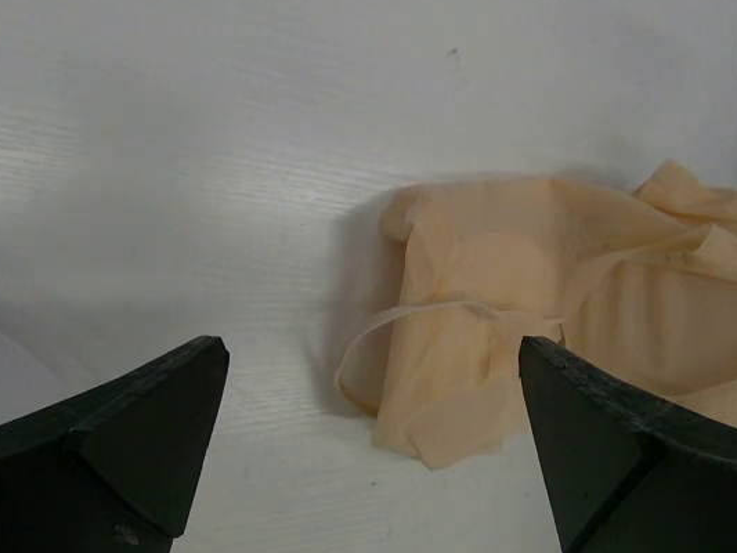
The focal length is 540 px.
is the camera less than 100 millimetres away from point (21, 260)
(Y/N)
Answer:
N.
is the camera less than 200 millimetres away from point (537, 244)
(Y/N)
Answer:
N.
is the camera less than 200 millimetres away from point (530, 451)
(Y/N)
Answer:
N.
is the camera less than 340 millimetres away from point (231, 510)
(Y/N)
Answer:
Y.
